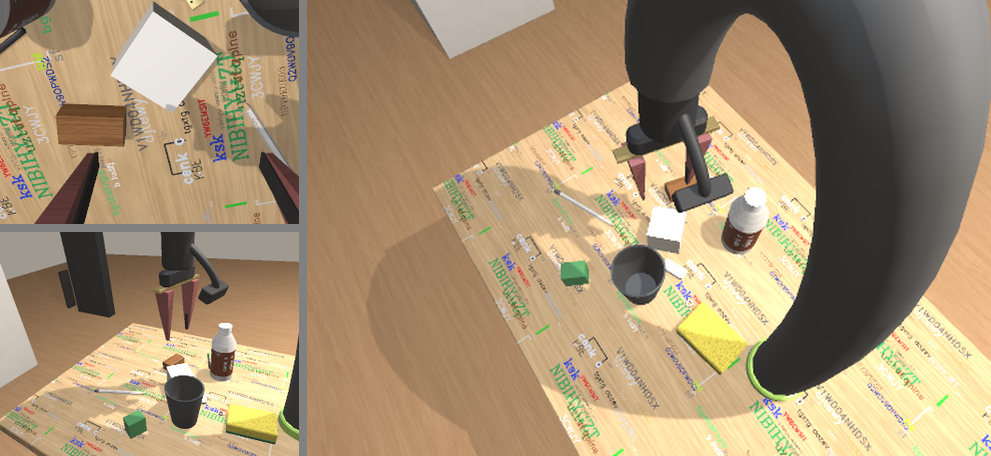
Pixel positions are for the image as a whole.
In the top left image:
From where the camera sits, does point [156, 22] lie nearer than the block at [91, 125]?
Yep
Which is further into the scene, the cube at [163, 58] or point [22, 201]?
point [22, 201]
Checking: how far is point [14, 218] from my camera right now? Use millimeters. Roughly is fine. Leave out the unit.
349
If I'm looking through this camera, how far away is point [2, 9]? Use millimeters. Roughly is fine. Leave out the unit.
148
